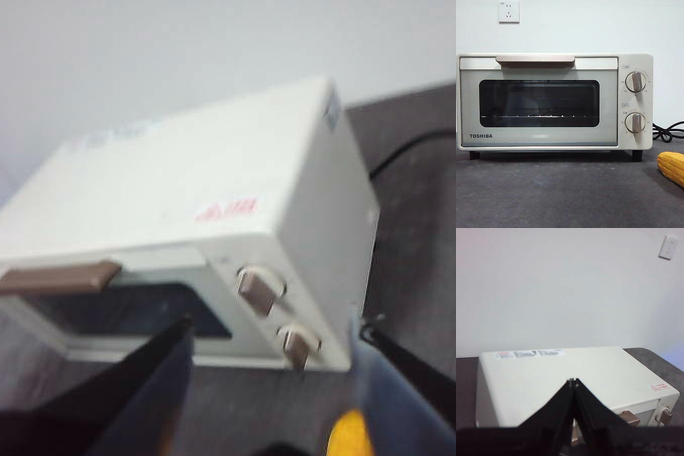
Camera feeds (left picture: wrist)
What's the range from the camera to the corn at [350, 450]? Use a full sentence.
The camera sees the corn at [350, 450] at a depth of 34.0 centimetres.
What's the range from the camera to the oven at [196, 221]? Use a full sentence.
The camera sees the oven at [196, 221] at a depth of 31.9 centimetres.
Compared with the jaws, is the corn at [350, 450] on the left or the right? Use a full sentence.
The corn at [350, 450] is positioned to the gripper's right.
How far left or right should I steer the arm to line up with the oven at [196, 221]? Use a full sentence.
To line the gripper up with the oven at [196, 221], it needs to move 5.4 centimetres left.
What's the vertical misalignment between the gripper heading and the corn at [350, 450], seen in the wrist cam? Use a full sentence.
Viewed through the wrist-mounted camera, the corn at [350, 450] is displaced vertically from the gripper's boresight by 19.6 centimetres down.
